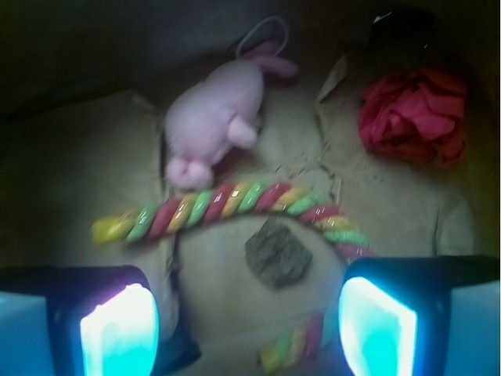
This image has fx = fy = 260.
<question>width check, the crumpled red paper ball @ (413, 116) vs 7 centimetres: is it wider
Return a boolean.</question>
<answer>false</answer>
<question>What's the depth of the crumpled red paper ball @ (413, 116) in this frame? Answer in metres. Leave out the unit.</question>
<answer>0.116</answer>
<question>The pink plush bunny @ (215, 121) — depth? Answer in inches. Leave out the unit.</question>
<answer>5.1</answer>
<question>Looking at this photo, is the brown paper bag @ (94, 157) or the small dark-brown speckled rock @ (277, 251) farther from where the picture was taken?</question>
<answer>brown paper bag</answer>
